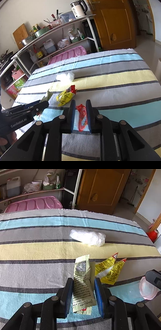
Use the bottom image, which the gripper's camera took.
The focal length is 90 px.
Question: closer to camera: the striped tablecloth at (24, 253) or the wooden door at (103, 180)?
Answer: The striped tablecloth is closer to the camera.

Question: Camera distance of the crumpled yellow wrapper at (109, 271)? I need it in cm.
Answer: Somewhere near 14.7cm.

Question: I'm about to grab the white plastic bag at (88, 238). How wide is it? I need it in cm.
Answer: About 2.8cm, judging by the image.

